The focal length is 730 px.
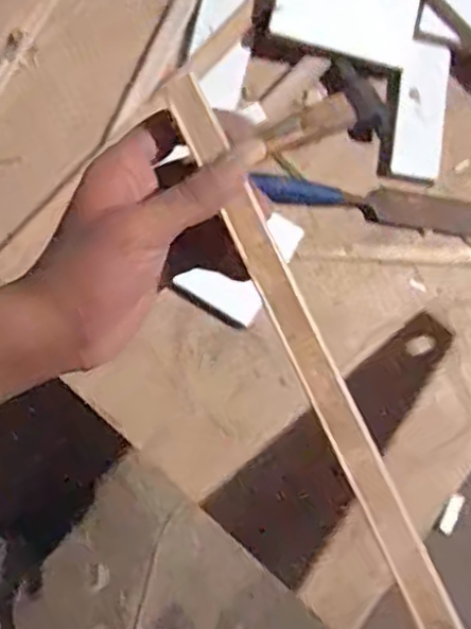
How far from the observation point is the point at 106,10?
738mm

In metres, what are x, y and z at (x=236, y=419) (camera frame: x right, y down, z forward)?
(0.000, 0.095, 0.689)

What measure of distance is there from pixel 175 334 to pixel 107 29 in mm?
331

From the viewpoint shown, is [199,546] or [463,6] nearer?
[199,546]

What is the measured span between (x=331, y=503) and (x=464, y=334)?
0.647 ft

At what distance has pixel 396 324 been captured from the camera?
27.86 inches

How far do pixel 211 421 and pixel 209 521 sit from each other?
8.7 cm

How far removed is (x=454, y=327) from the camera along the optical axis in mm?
702

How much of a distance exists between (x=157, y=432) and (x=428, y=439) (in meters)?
0.244

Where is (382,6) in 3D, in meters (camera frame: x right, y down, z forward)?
(0.149, -0.311, 0.720)

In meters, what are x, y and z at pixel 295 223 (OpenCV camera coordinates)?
(0.058, -0.089, 0.708)

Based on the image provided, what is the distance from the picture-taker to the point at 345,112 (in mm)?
723

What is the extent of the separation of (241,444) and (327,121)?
0.325 meters

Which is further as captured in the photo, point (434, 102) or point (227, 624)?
point (434, 102)

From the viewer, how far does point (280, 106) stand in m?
0.723

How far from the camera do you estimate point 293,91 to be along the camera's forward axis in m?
0.724

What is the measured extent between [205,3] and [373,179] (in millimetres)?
257

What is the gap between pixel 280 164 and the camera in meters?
0.712

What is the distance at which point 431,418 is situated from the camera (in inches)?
26.80

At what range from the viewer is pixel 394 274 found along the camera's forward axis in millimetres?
713
